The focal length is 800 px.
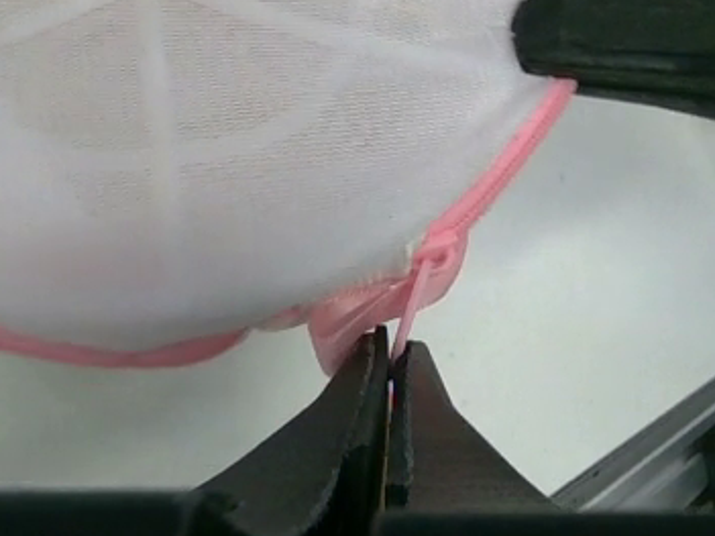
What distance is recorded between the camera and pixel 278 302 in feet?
0.474

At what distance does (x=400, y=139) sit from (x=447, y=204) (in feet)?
0.046

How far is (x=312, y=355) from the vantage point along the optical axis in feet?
0.945

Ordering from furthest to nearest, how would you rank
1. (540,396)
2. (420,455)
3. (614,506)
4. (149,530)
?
(614,506)
(540,396)
(420,455)
(149,530)

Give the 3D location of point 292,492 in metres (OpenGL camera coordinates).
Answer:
(-0.006, -0.022, -0.079)

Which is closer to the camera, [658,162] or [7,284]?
[7,284]

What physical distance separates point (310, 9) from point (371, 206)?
3.5 centimetres

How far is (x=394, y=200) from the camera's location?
0.140m

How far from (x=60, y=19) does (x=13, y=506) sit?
115 mm

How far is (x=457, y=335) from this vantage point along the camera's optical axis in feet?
1.075

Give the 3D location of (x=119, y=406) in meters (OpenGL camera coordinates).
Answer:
(-0.072, -0.042, -0.250)

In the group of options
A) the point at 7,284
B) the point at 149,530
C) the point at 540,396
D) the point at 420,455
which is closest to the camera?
the point at 149,530

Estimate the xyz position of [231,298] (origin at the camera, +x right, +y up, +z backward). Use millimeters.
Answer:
(-22, -5, -142)

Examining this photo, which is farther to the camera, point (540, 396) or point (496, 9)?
point (540, 396)

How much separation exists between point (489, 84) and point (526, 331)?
22.4cm

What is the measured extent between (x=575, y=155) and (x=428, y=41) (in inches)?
9.83

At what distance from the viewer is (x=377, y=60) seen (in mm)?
138

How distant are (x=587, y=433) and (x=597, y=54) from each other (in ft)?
0.887

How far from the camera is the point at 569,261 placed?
0.369 metres

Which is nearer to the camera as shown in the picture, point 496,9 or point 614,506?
point 496,9

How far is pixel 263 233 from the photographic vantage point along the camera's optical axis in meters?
0.139

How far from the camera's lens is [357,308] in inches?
5.22

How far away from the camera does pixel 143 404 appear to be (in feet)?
0.832
